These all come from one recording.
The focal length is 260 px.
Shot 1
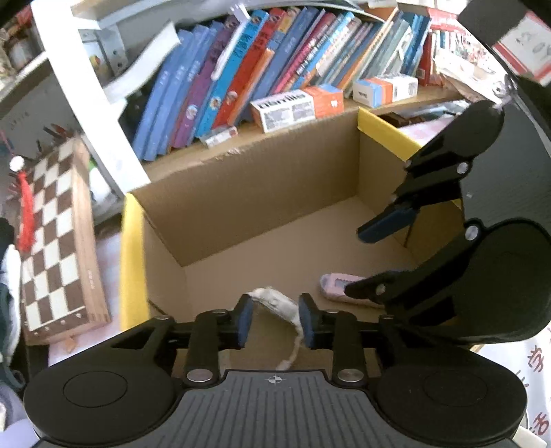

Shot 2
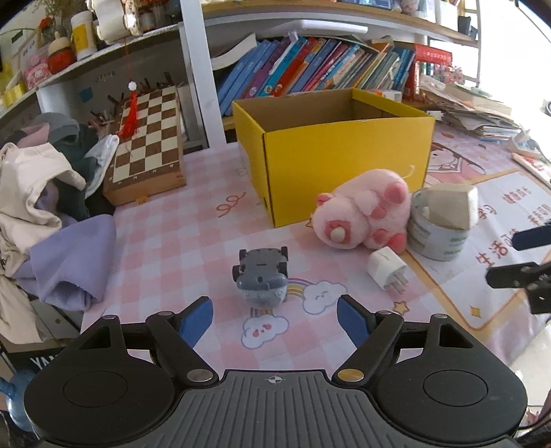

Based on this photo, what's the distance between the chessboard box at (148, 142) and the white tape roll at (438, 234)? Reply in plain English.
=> In the real scene, the chessboard box at (148, 142) and the white tape roll at (438, 234) are separated by 46.7 cm, point to point.
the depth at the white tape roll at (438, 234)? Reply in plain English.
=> From where the picture was taken, the white tape roll at (438, 234) is about 22.7 cm away.
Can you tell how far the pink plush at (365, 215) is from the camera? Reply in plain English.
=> From the viewpoint of this photo, the pink plush at (365, 215) is 23.8 cm away.
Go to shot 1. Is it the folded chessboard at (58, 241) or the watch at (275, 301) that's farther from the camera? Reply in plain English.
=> Of the folded chessboard at (58, 241) and the watch at (275, 301), the one farther from the camera is the folded chessboard.
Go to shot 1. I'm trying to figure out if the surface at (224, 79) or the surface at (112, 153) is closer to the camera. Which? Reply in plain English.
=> From the camera's viewpoint, the closer of the surface at (224, 79) and the surface at (112, 153) is the surface at (112, 153).
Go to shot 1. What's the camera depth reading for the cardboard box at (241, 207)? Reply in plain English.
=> The cardboard box at (241, 207) has a depth from the camera of 25.5 cm.
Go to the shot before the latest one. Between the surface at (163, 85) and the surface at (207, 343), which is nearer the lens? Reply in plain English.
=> For the surface at (207, 343) versus the surface at (163, 85), closer to the camera is the surface at (207, 343).
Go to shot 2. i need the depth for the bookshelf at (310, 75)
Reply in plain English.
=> The z-distance from the camera to the bookshelf at (310, 75) is 57.6 cm.
